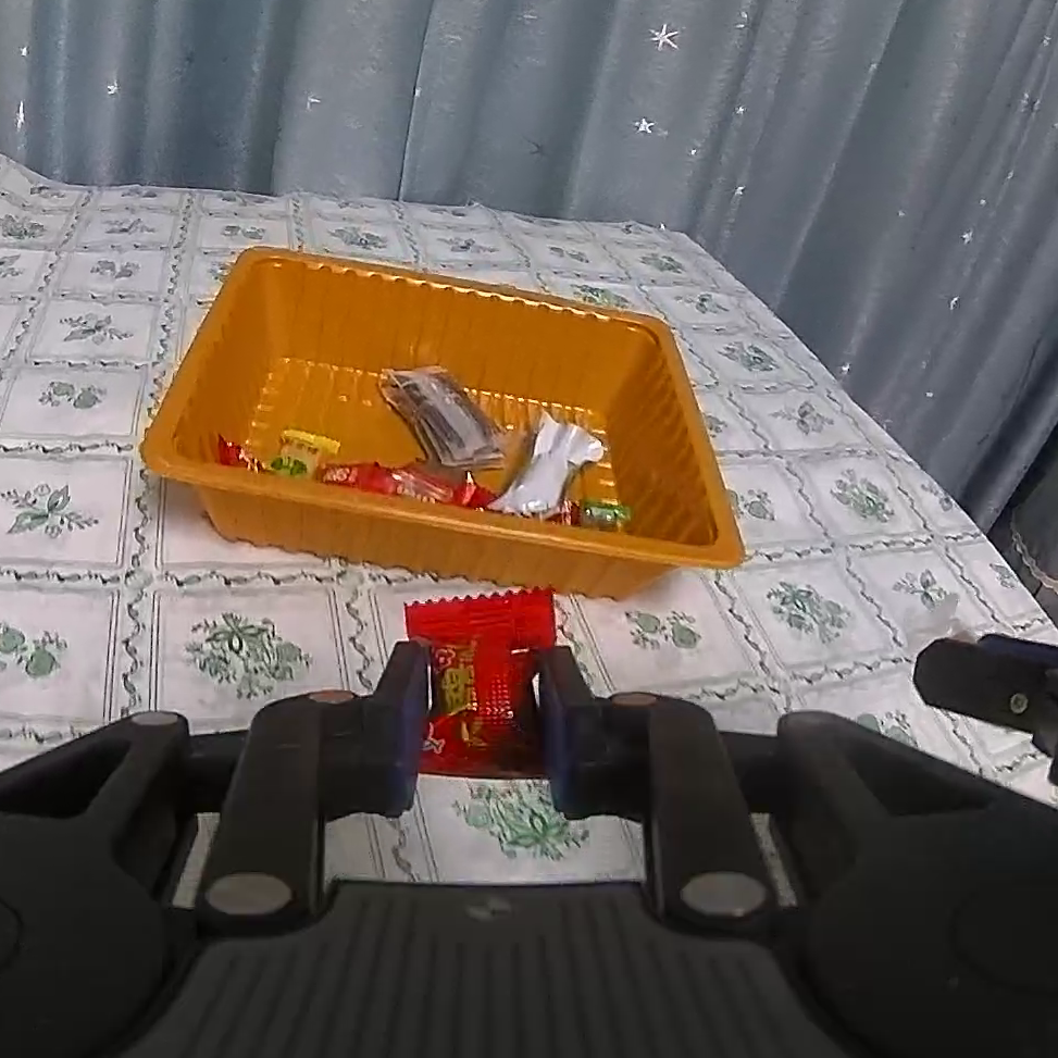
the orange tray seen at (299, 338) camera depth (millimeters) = 497
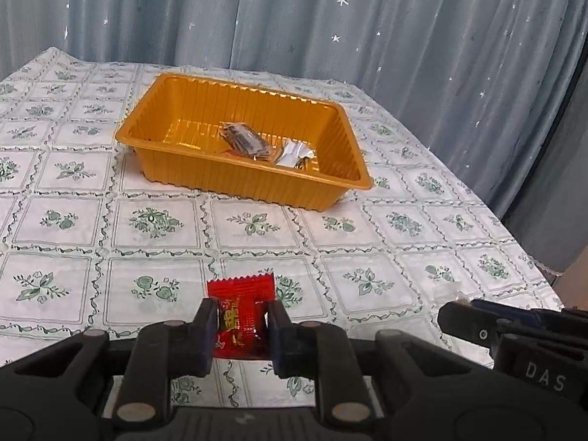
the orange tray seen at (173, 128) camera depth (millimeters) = 509
